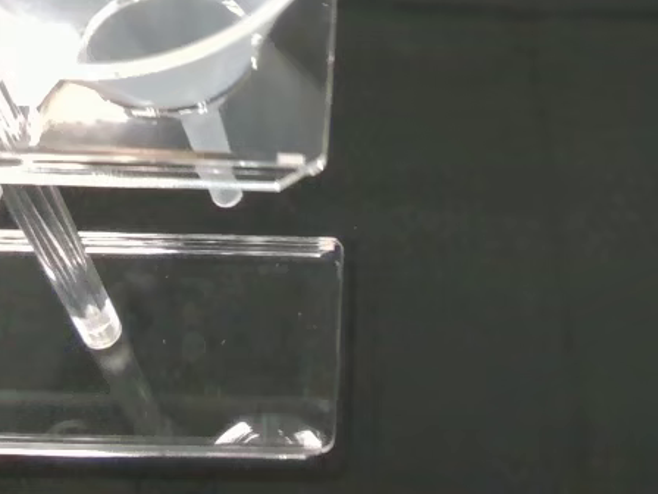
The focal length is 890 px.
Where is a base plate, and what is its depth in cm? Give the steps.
Location: (221, 368)
Edge pixels: (129, 454), (132, 233)
Size in pixels = √((132 - 129)² + (454 - 233)²) = 221 px
Actual size ≈ 10.0 cm
Distance = focal length · actual size / size in pixels = 890 · 10.0 / 221 = 40.3 cm
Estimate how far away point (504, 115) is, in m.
0.467
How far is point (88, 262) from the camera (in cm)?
33.4
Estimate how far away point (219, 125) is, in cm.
22.5
